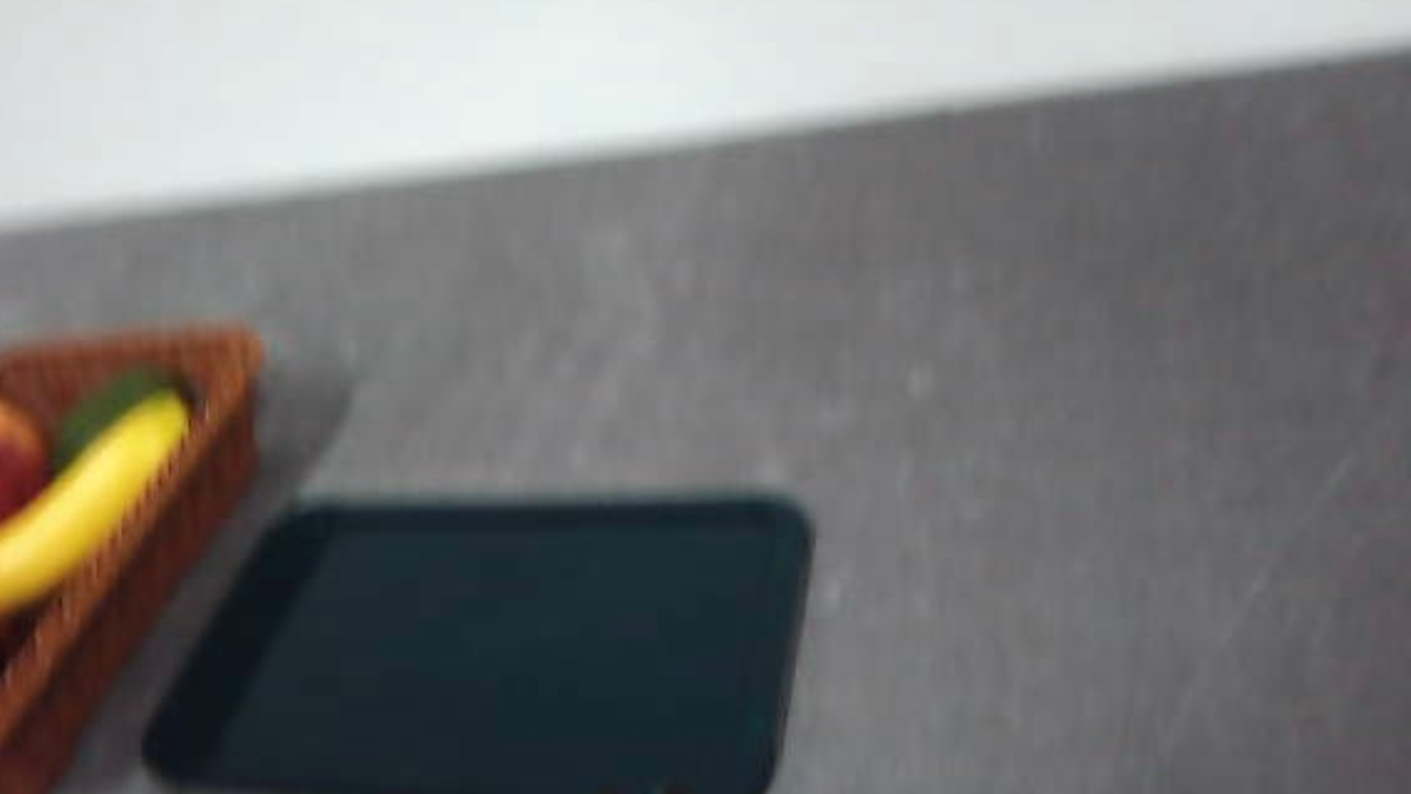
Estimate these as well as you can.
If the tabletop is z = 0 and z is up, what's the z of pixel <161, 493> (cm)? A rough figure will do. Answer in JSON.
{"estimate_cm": 6}

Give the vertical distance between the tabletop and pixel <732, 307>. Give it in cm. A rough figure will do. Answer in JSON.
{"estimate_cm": 0}

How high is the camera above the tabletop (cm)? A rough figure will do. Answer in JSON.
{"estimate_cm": 35}

